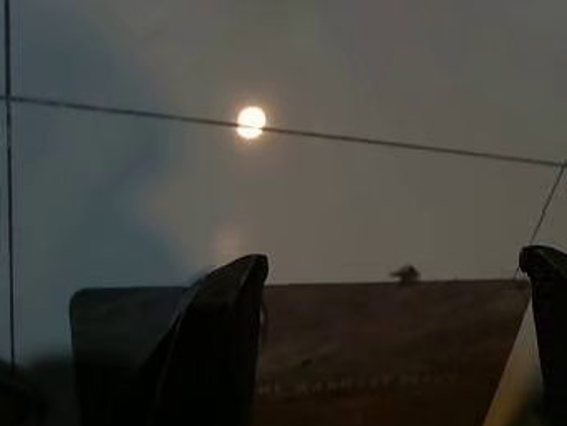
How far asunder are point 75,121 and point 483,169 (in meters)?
0.425

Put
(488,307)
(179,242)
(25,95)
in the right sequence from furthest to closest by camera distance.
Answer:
(488,307) → (179,242) → (25,95)

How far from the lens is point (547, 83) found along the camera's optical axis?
67.4 centimetres

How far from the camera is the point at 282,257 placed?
0.754 meters

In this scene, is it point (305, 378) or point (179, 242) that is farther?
point (305, 378)

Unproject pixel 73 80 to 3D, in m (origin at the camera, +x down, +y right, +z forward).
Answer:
(-0.120, -0.187, 0.610)

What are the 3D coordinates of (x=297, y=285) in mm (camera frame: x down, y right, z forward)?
(83, 17, 780)

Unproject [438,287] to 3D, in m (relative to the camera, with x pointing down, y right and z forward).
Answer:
(0.091, 0.190, 0.811)

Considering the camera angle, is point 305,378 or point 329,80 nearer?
point 329,80

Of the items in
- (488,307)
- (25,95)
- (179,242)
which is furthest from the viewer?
(488,307)

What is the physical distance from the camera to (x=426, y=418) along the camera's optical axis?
3.116 ft

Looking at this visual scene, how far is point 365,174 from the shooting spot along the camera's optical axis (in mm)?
707

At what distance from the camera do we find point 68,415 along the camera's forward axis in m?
0.851

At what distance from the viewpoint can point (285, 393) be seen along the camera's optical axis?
880mm

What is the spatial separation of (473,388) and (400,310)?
203mm

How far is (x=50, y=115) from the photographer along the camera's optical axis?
62.6 cm

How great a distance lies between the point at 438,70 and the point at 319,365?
0.411 m

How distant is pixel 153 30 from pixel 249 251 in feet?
0.866

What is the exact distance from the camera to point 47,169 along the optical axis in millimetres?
657

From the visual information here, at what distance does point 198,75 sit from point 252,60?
2.06 inches

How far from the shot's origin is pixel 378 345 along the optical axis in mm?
854

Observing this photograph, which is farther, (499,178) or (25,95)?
(499,178)

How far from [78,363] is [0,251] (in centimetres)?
17.5
